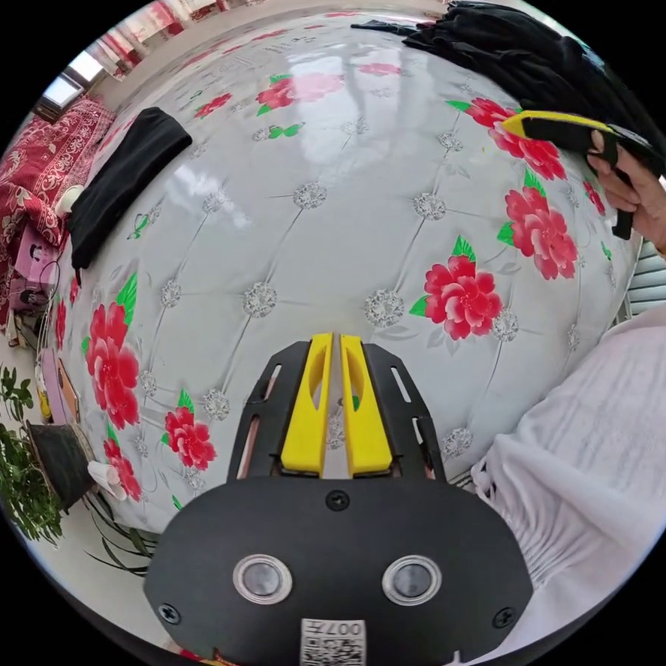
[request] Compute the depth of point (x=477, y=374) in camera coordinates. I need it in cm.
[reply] Estimated at 18.4 cm.
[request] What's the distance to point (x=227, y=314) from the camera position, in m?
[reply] Roughly 0.241 m from the viewpoint.
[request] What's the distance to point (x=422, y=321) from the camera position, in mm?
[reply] Somewhere near 201 mm.
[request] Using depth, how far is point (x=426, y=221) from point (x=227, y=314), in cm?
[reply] ~26.2 cm
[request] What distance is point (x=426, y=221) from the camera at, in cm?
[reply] Maybe 21.0 cm.
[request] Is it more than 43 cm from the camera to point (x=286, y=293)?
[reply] no
